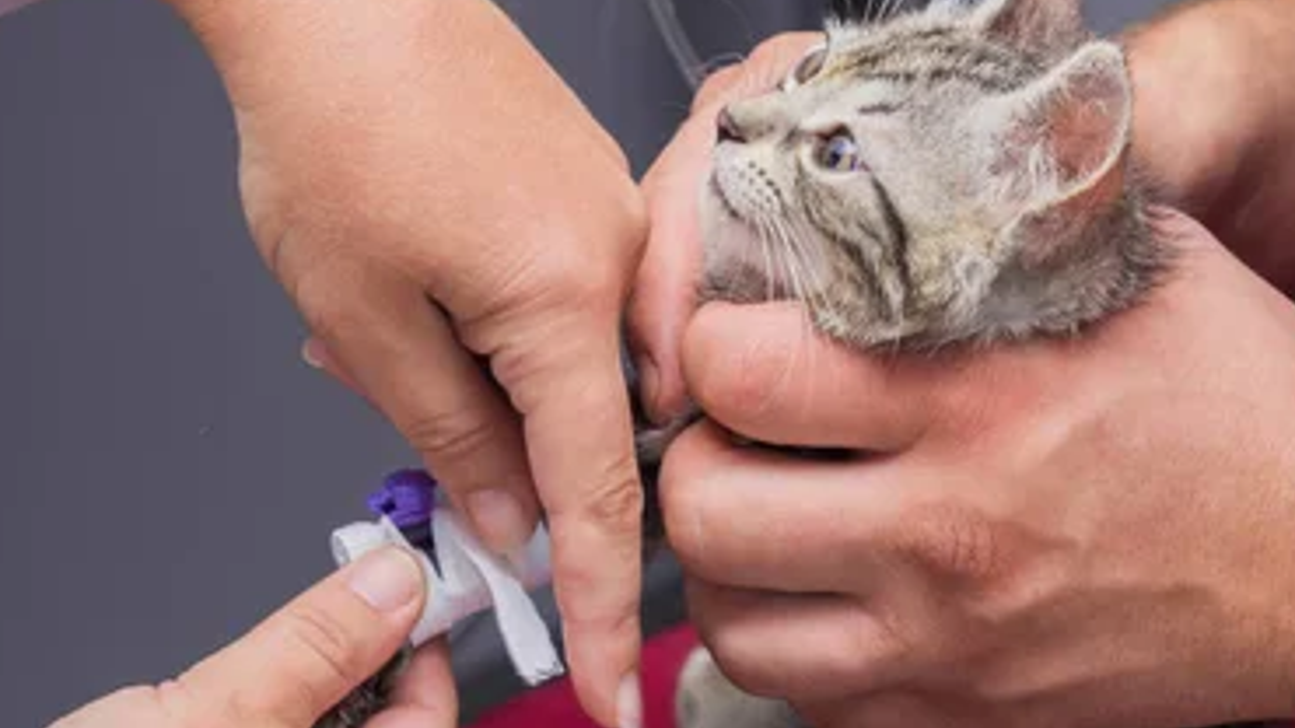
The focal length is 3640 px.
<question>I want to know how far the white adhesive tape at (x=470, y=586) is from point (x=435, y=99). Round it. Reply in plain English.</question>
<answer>The distance is about 10cm.</answer>
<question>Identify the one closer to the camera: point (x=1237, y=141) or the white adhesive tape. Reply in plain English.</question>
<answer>The white adhesive tape is nearer.</answer>
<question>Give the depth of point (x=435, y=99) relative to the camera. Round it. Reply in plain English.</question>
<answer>Around 62cm.</answer>
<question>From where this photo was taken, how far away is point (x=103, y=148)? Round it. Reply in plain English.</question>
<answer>I'd say 80cm.</answer>
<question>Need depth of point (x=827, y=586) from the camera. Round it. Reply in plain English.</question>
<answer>Roughly 64cm from the viewpoint.</answer>
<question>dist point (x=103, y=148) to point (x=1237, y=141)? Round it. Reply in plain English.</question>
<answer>approx 25cm</answer>
